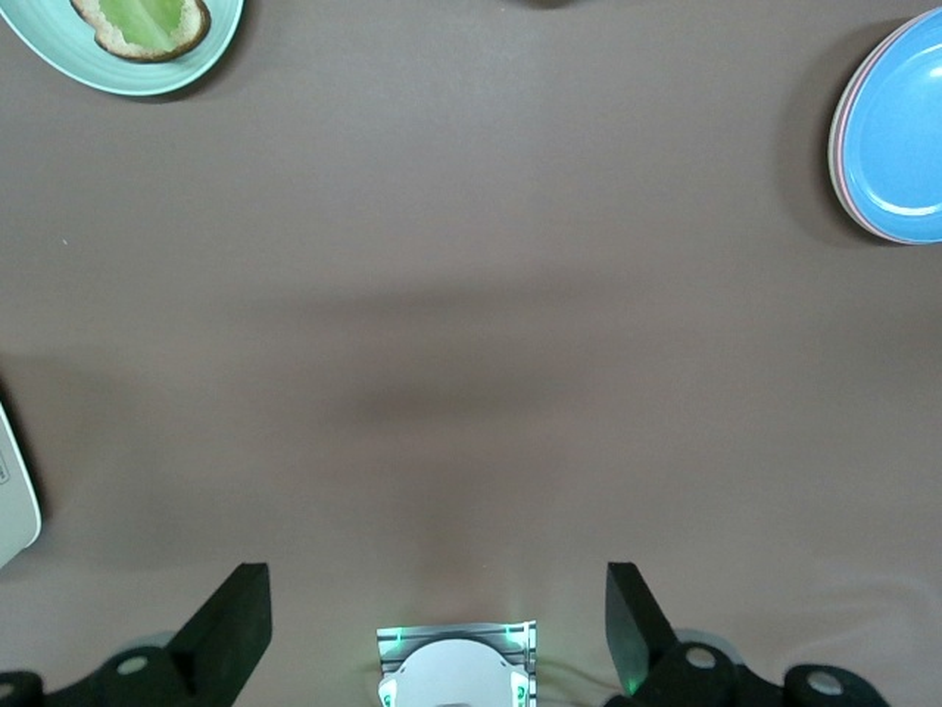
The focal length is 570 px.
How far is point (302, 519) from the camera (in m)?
0.631
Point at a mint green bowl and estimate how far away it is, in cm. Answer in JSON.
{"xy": [53, 30], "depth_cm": 45.2}
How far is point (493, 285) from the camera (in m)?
0.552
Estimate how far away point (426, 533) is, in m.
0.645
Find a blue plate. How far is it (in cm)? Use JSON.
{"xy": [891, 150], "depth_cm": 52.0}
